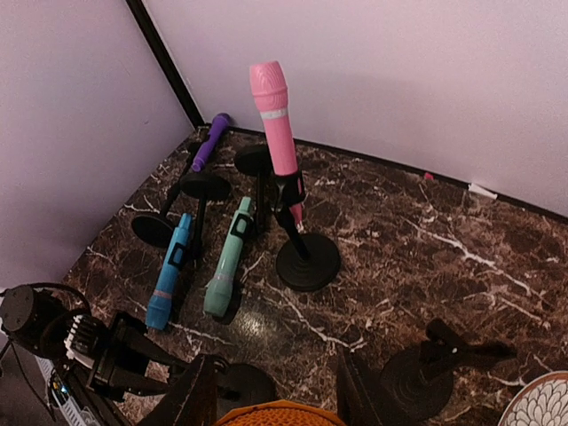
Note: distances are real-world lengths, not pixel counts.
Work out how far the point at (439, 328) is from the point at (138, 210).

That's roughly 75.0 cm.

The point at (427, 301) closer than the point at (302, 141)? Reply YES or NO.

YES

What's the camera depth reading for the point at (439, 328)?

Maybe 20.1 cm.

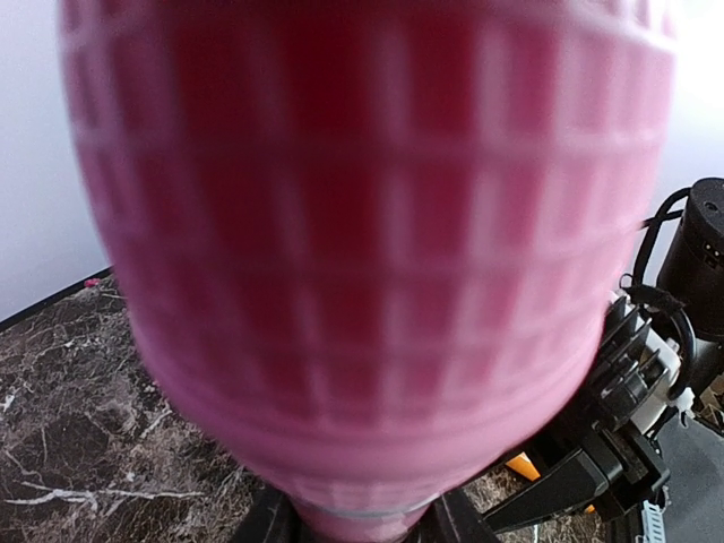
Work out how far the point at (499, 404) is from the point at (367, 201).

That's roughly 3.3 cm.

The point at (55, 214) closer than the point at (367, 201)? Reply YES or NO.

NO

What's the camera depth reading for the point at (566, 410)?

Maybe 14.2 cm.

